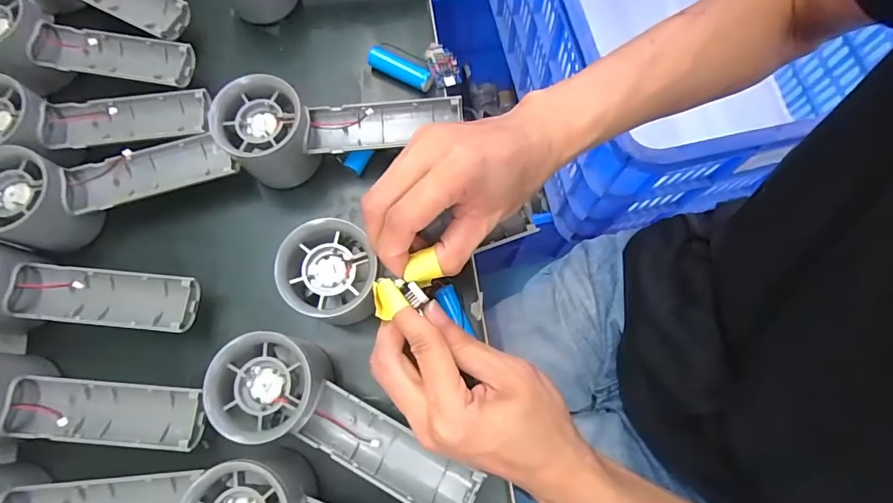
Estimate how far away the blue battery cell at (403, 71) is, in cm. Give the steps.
Edges: (368, 52), (432, 83)
True size ≈ 5.4 cm
Apparent size = sqrt((432 - 368)^2 + (83 - 52)^2) = 71 px
Focal length ≈ 460 px
Depth = focal length * true size / apparent size = 460 * 5.4 / 71 = 35.0 cm
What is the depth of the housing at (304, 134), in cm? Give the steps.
Edges: (219, 91), (462, 120)
True size ≈ 16.8 cm
Apparent size = sqrt((462 - 219)^2 + (120 - 91)^2) = 245 px
Depth = focal length * true size / apparent size = 460 * 16.8 / 245 = 31.5 cm
